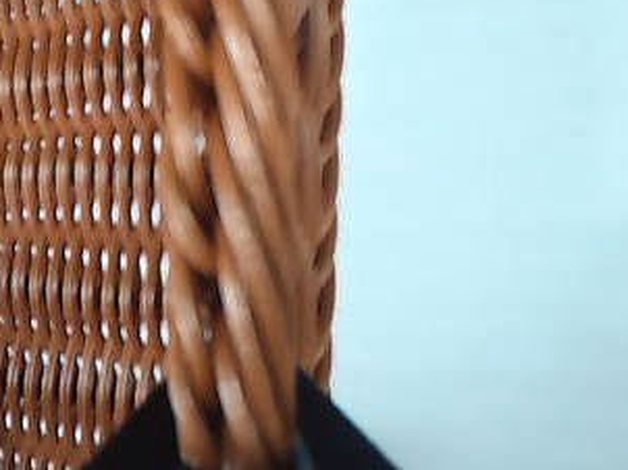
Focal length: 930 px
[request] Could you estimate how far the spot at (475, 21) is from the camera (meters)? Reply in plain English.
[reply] The photo places the spot at (475, 21) at a depth of 0.377 m.
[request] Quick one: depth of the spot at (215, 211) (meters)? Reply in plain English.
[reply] The distance between the lens and the spot at (215, 211) is 0.104 m.
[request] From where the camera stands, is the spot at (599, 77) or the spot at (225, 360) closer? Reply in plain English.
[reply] Between the spot at (225, 360) and the spot at (599, 77), the nearer to the camera turns out to be the spot at (225, 360).
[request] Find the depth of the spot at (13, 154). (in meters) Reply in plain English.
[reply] In camera coordinates, the spot at (13, 154) has a depth of 0.200 m.
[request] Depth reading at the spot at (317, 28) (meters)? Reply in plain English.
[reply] The distance between the camera and the spot at (317, 28) comes out to 0.120 m.
